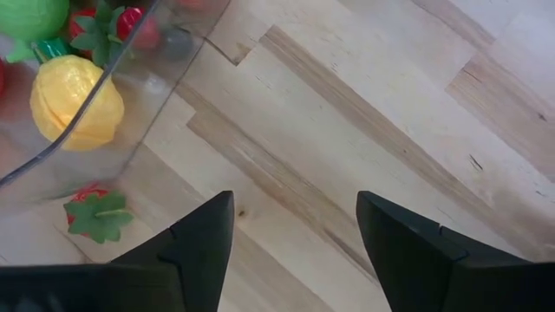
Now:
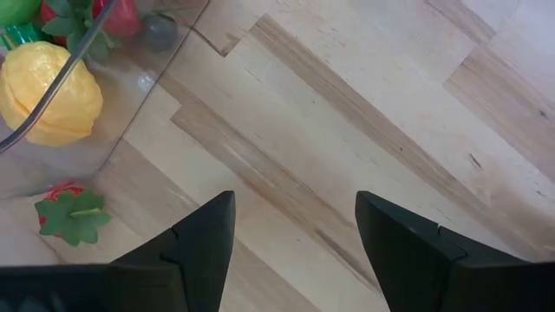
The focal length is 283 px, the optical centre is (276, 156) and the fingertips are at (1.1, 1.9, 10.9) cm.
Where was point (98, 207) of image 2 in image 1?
[121, 208]
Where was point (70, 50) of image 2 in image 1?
[95, 62]
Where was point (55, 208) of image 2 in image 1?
[82, 209]
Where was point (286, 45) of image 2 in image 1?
[294, 54]
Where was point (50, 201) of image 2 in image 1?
[78, 202]
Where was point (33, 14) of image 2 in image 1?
[60, 29]
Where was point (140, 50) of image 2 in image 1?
[158, 61]
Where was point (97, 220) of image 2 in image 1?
[120, 220]
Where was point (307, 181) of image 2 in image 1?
[314, 181]
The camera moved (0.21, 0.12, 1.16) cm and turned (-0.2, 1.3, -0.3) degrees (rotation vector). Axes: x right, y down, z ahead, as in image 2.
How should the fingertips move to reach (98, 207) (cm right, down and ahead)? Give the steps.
In image 1: (121, 208)
Lens distortion: small
Corrected for the turn = (121, 208) rotated by (0.2, -1.3, 0.3) degrees = (112, 207)
Parallax in x = 112 - 98 = 14 px
Pixels from centre = 112 - 276 = -164 px
Depth = (focal length * move right - pixels from centre * move ahead) / parallax = (283 * 0.21 - (-164) * 1.16) / 14 = (59.43 - (-190.24)) / 14 = 249.67 / 14 = 17.8 cm
Right of the camera = (x - centre x) * depth / focal length = (98 - 276) * 17.8 / 283 = -11.2 cm
Down from the camera = (y - centre y) * depth / focal length = (207 - 156) * 17.8 / 283 = 3.2 cm
Offset = (right, down, depth) - fingertips = (-11.2, 3.2, 17.8) - (1.1, 1.9, 10.9) = (-12.3, 1.3, 6.9) cm
Between the fingers? no
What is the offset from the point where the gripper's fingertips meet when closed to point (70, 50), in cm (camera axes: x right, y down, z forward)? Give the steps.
In image 1: (95, 62)
Lens distortion: small
Corrected for the turn = (95, 62) rotated by (0.2, -1.3, 0.3) degrees = (86, 59)
Parallax in x = 86 - 70 = 16 px
Pixels from centre = 86 - 276 = -190 px
Depth = (focal length * move right - pixels from centre * move ahead) / parallax = (283 * 0.21 - (-190) * 1.16) / 16 = (59.43 - (-220.4)) / 16 = 279.83 / 16 = 17.5 cm
Right of the camera: about -13.0 cm
Down from the camera: about -6.6 cm
Offset = (right, down, depth) - fingertips = (-13.0, -6.6, 17.5) - (1.1, 1.9, 10.9) = (-14.1, -8.5, 6.6) cm
Between the fingers? no
